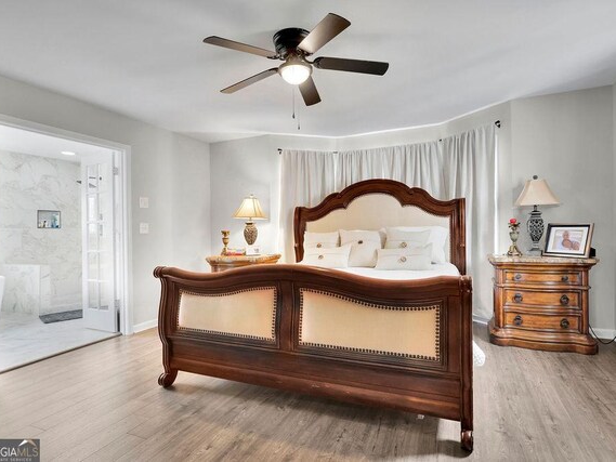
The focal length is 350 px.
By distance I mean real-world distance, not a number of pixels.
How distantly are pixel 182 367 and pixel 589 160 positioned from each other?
4213mm

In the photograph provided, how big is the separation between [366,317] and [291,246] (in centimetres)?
293

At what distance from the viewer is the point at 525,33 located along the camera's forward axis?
2.38 meters

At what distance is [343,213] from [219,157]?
2.12 meters

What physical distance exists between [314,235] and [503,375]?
2534 millimetres

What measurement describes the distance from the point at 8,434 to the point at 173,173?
334cm

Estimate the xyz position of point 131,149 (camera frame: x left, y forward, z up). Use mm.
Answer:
(2044, 4138, 942)

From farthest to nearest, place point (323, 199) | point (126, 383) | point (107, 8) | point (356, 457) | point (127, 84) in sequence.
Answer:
point (323, 199) → point (127, 84) → point (126, 383) → point (107, 8) → point (356, 457)

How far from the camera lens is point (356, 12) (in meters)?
2.16

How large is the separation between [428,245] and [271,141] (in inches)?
104

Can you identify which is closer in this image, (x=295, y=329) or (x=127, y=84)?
(x=295, y=329)

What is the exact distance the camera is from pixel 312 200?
4930 millimetres

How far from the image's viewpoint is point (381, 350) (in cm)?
197

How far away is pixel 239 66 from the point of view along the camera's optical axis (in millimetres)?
2907

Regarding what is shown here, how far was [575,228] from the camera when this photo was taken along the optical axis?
3.33 meters

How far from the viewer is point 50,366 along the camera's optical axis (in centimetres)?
312

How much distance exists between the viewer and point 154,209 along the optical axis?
4440 mm

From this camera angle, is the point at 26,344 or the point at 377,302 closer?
the point at 377,302

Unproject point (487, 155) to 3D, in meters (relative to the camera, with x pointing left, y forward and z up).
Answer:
(-2.05, 3.95, 0.86)

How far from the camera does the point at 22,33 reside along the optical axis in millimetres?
2360

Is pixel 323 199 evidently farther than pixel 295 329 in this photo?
Yes

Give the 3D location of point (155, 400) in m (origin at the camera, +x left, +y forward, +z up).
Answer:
(1.02, 2.39, -1.14)

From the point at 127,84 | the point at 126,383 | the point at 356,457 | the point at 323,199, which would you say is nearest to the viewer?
the point at 356,457
